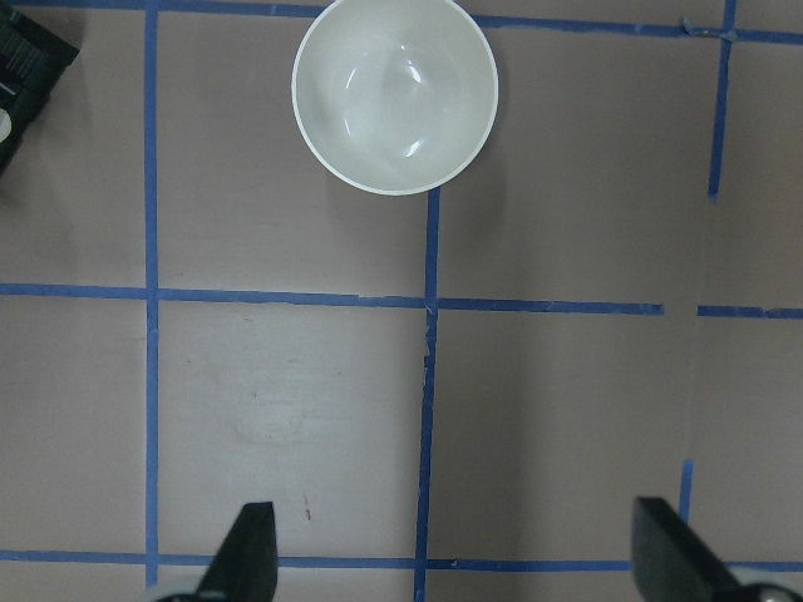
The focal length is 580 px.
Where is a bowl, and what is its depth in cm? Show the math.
Position in the image: (397, 80)
Endpoints: (292, 97), (497, 97)
Apparent size = 497 - 292 = 205 px
True size ≈ 15.6 cm
Depth = focal length · true size / apparent size = 580 · 15.6 / 205 = 44.1 cm
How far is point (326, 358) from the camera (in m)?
0.508
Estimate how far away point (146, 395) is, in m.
0.505
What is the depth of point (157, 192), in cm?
48.9
